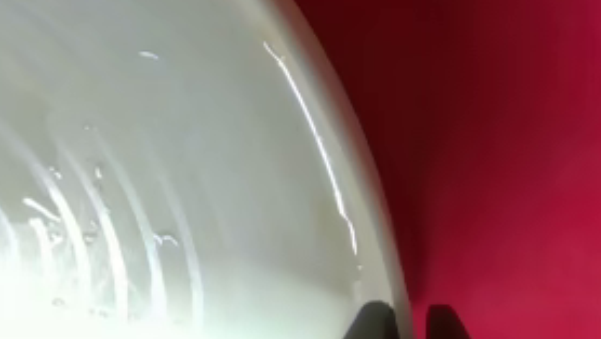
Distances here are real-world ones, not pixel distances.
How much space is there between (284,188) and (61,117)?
38mm

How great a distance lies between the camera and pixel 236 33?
97 millimetres

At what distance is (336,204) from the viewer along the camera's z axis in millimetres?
104

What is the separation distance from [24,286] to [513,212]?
8.9 cm

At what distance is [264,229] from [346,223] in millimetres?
14

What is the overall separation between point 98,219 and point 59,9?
3.5 cm

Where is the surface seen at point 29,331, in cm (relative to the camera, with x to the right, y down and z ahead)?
(-4.9, 2.9, 14.2)

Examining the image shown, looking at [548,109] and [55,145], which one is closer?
[548,109]

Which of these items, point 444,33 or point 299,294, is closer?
point 444,33

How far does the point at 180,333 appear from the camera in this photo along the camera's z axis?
0.416ft

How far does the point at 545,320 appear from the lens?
101 millimetres

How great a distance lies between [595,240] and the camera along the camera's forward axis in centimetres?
9.2

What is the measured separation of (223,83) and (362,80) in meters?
0.020

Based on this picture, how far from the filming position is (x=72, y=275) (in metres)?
0.131

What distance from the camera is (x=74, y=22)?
10.7cm

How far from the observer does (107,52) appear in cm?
10.7

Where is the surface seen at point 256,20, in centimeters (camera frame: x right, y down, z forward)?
(-0.6, -2.0, 9.5)

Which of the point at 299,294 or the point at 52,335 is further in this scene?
the point at 52,335

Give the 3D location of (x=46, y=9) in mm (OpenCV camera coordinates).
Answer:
(-37, -24, 108)

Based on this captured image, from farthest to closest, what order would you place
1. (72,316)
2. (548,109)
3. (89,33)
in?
(72,316)
(89,33)
(548,109)

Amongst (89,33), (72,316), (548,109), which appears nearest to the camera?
(548,109)

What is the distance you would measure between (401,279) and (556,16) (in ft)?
0.151

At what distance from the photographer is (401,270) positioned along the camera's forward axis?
0.106m
